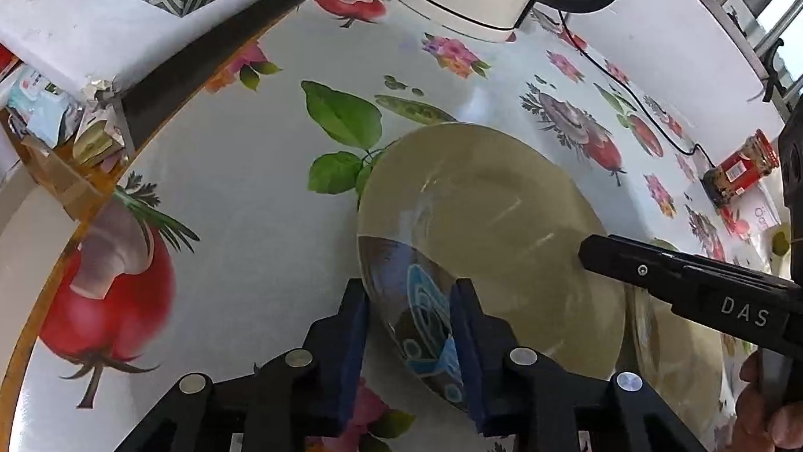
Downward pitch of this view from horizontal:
54 deg
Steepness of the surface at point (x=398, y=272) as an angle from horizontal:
13 deg
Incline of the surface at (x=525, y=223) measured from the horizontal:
9 deg
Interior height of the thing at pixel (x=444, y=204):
0.5 inches
